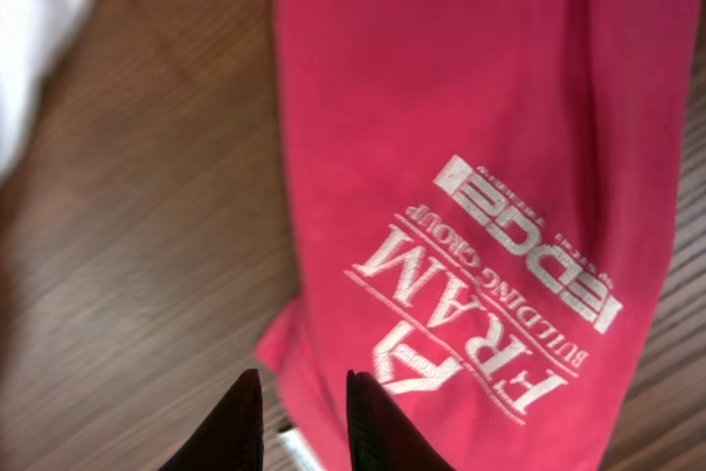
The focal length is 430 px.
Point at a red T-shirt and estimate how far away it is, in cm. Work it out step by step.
Position in the image: (488, 119)
Opposite edges: (295, 223), (672, 244)
Size in the image = √((672 - 295)² + (244 - 223)²) = 378 px
Real size ≈ 15.3 cm
Distance = focal length × real size / size in the image = 430 × 15.3 / 378 = 17.4 cm
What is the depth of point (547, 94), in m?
0.17
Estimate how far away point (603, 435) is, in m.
0.18
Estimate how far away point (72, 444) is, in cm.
21.2
